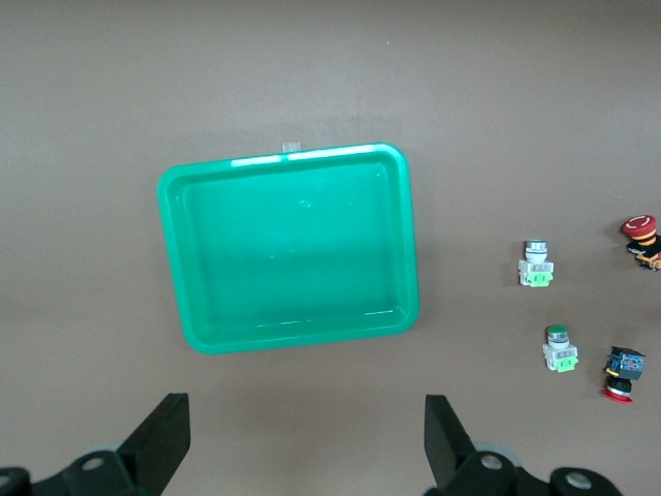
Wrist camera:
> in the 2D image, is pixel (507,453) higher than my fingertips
no
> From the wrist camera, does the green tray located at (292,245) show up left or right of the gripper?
left
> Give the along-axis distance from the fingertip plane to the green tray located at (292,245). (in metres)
0.408
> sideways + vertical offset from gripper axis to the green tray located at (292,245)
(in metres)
left 0.048; up 0.037
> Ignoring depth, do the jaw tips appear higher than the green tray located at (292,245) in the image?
no
